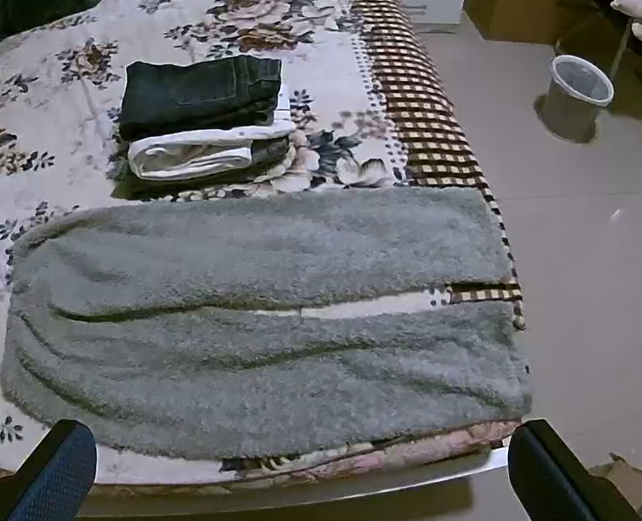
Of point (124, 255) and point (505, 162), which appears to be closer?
point (124, 255)

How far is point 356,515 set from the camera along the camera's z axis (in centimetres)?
105.4

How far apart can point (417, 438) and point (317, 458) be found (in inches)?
6.22

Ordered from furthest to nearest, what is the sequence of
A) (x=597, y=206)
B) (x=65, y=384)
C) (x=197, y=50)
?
1. (x=597, y=206)
2. (x=197, y=50)
3. (x=65, y=384)

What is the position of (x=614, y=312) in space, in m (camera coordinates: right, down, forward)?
(0.924, 0.153, 1.339)

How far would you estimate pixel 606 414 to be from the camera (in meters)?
1.175

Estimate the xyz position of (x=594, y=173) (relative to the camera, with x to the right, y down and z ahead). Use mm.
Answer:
(1027, -335, 1620)

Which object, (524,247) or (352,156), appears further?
(524,247)

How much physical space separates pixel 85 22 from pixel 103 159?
0.606 meters

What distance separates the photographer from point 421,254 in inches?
31.77

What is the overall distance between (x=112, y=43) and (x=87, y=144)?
0.385m

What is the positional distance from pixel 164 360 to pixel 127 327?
0.083m

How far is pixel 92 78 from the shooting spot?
1041mm

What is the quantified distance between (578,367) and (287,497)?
3.111 feet

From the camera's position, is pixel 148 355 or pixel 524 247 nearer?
pixel 148 355

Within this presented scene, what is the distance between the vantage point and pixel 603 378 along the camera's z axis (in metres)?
1.231

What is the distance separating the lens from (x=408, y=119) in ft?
3.103

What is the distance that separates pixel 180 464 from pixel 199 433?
0.194 ft

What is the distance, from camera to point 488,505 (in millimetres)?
1079

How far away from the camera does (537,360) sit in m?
1.260

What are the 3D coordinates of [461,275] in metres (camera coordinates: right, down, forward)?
(0.233, 0.023, 0.793)

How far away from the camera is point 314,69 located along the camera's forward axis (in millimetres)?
1024

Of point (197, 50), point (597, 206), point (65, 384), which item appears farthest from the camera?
point (597, 206)
